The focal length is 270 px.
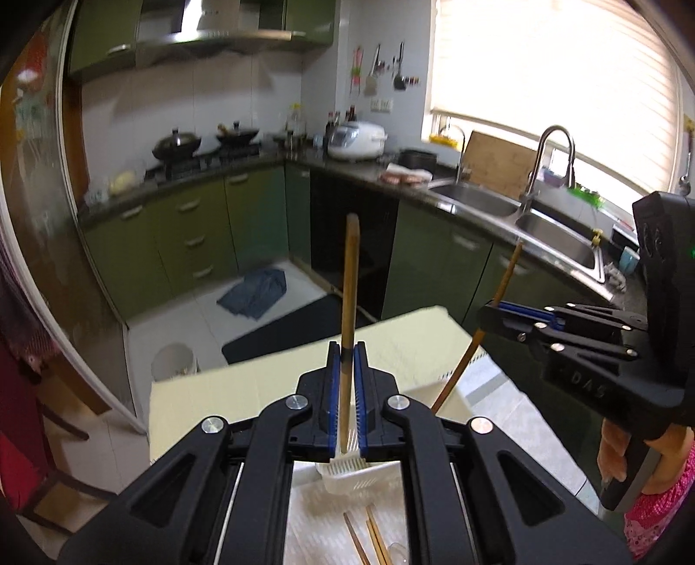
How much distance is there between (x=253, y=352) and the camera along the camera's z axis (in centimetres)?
130.4

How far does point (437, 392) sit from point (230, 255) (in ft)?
5.304

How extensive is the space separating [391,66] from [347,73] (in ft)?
1.274

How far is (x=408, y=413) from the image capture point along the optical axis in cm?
7.7

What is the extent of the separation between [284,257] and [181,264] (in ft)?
2.505

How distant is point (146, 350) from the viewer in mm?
1205

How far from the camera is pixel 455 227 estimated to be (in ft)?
2.742

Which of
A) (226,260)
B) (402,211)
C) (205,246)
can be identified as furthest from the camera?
(226,260)

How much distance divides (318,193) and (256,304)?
762 mm

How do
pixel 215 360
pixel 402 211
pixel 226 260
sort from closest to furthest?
pixel 402 211 < pixel 215 360 < pixel 226 260

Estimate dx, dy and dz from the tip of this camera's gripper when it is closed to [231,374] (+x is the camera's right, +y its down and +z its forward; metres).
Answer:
(-0.190, 0.112, 0.269)

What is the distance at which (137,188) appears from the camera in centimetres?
108.7

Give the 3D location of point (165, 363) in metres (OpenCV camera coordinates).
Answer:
(-0.823, 0.357, 0.983)

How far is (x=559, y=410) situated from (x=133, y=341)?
2180mm

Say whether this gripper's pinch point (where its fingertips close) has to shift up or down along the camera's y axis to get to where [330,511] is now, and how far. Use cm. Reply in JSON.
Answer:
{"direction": "down", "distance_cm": 24.3}

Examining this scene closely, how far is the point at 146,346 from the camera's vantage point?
122.8 centimetres

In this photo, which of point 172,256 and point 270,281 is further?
point 270,281

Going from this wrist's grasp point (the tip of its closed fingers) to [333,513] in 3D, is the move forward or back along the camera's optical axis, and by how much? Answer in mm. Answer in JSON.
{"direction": "forward", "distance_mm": 111}

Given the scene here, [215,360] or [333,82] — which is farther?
[333,82]

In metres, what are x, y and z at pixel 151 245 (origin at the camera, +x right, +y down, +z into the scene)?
(-1.076, -0.222, 1.188)

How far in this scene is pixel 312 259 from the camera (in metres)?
1.691

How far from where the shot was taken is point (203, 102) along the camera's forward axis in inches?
52.81

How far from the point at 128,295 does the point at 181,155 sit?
890 mm

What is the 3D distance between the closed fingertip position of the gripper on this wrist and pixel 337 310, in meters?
1.446

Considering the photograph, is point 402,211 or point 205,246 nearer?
point 402,211

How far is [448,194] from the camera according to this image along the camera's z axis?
3.303 ft

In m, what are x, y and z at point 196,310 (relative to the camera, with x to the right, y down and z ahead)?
(-0.942, 0.158, 1.498)
